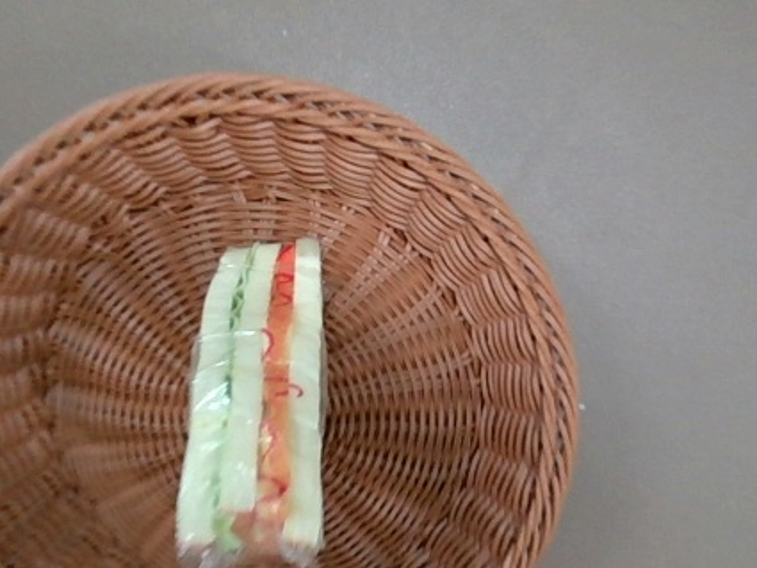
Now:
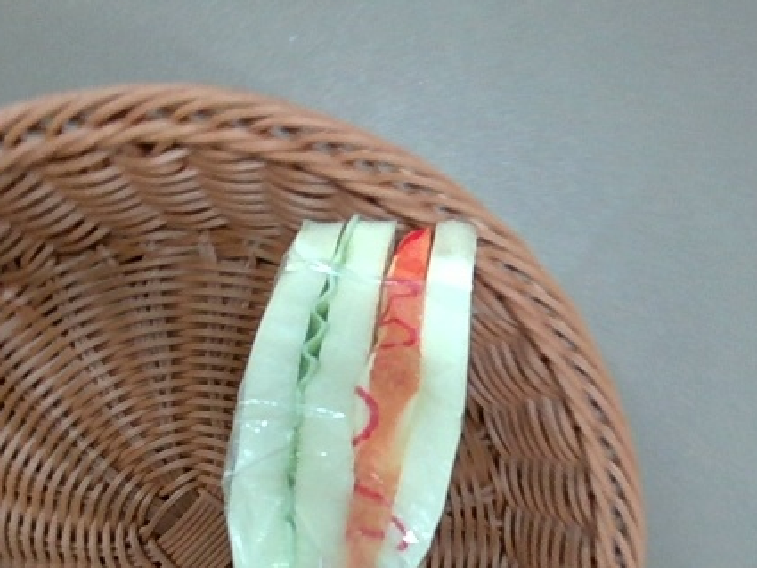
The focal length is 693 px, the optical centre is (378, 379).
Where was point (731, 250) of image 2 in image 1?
[632, 152]
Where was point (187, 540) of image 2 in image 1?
hidden
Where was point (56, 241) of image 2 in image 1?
[130, 200]
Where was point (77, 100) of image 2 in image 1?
[142, 92]
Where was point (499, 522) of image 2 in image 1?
[477, 380]
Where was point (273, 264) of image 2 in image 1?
[287, 201]
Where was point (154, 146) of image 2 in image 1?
[196, 119]
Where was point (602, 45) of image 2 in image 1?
[514, 9]
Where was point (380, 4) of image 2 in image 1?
out of view
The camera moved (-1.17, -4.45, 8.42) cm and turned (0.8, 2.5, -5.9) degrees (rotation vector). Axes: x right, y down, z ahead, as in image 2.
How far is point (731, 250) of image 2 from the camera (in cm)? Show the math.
Match in image 1: (632, 152)
Lens distortion: small
Corrected for the turn = (632, 152) rotated by (-0.8, -2.5, 5.9) degrees = (618, 191)
Disparity in x = 618 − 731 = -113 px
Pixels from centre = 618 − 378 = 240 px
Depth = (focal length × move right − pixels from centre × move ahead) ÷ disparity = (693 × (-1.17) − 240 × 8.42) ÷ (-113) = (-810.81 − 2020.8) ÷ (-113) = -2831.61 ÷ (-113) = 25.1 cm
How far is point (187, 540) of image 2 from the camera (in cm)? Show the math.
Match in image 1: hidden, so can't triangulate
Estimated depth ≈ 25.8 cm
